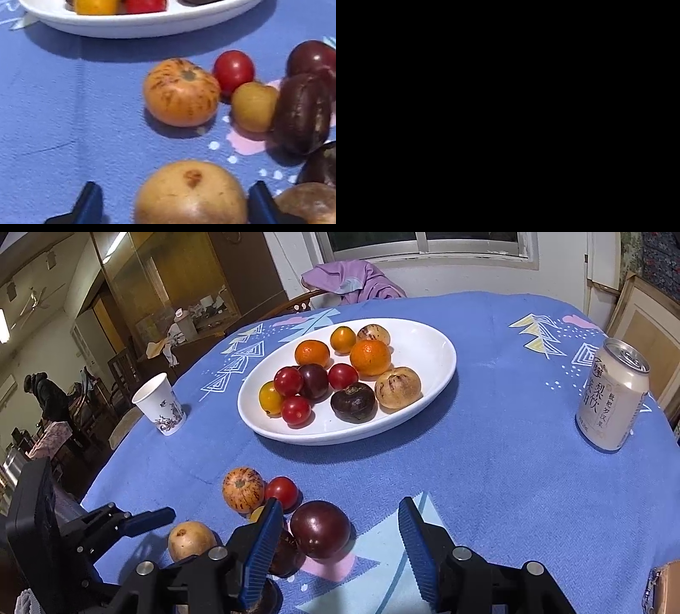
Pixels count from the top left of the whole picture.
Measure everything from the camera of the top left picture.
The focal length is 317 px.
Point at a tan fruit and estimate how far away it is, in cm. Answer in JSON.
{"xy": [191, 213], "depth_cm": 10.5}
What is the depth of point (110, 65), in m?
0.220
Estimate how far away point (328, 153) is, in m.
0.135
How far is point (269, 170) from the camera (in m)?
0.156
